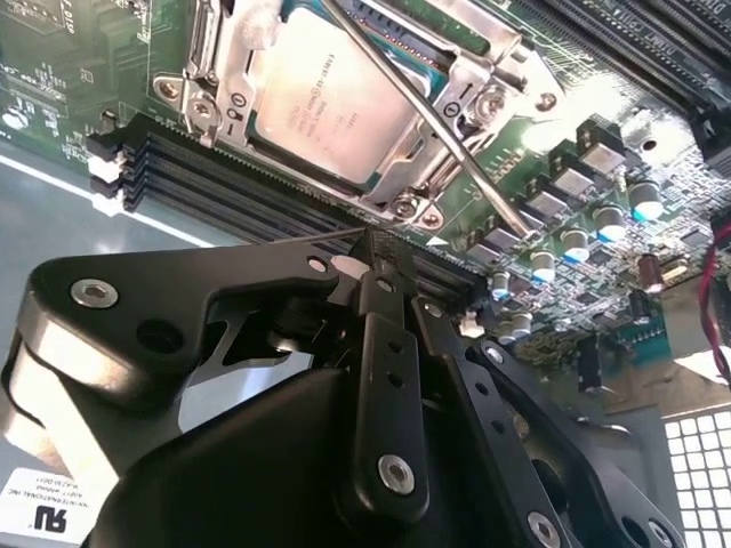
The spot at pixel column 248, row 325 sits 10.4 cm from the camera.
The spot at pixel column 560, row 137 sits 12.4 cm from the camera.
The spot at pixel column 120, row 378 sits 6.4 cm from the camera.
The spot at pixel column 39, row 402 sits 6.8 cm from the camera.
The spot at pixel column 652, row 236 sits 14.7 cm from the camera.
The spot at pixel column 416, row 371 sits 8.9 cm from the camera.
